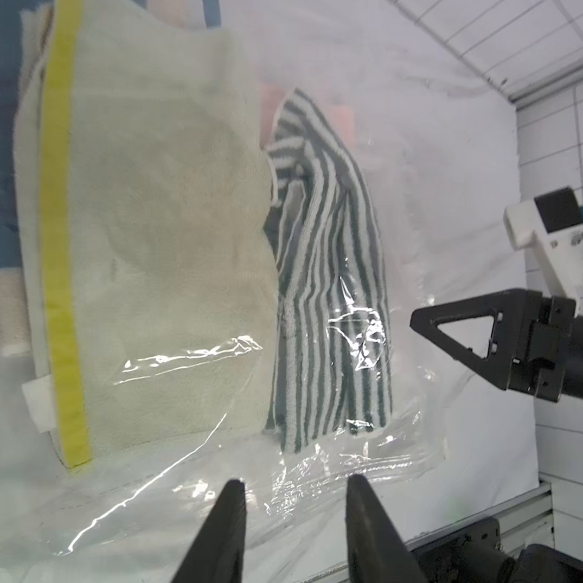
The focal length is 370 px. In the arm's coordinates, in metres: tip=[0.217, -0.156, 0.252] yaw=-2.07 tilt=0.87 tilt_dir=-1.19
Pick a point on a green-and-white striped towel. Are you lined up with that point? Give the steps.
Green-and-white striped towel: pixel (320, 227)
Spot straight below the gripper: (97, 397)
Error right in the image ≈ 0.200 m
Error up in the image ≈ 0.153 m
Image right, in the arm's axes = (cos(yaw), sin(yaw)) = (cos(-2.07), sin(-2.07)) = (-0.479, -0.878)
Image up, in the arm's axes = (-sin(yaw), cos(yaw)) = (0.878, -0.479)
Move = error right · image right + error up · image up = 0.200 · (-0.479, -0.878) + 0.153 · (0.878, -0.479) = (0.039, -0.249) m
Goal = tip + move = (0.217, -0.156) + (0.039, -0.249) = (0.256, -0.405) m
Distance to move = √(0.039² + (-0.249)²) = 0.252 m
Lined up (within 0.02 m)? 0.252 ≥ 0.02, so no
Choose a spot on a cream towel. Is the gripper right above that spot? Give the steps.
Cream towel: pixel (142, 137)
Spot straight below the gripper: (97, 397)
Error right in the image ≈ 0.007 m
Error up in the image ≈ 0.175 m
Image right, in the arm's axes = (cos(yaw), sin(yaw)) = (cos(-2.07), sin(-2.07)) = (-0.479, -0.878)
Image up, in the arm's axes = (-sin(yaw), cos(yaw)) = (0.878, -0.479)
Move = error right · image right + error up · image up = 0.007 · (-0.479, -0.878) + 0.175 · (0.878, -0.479) = (0.150, -0.090) m
Goal = tip + move = (0.217, -0.156) + (0.150, -0.090) = (0.367, -0.246) m
Distance to move = √(0.150² + (-0.090)²) = 0.175 m
Lined up (within 0.02 m)? 0.175 ≥ 0.02, so no
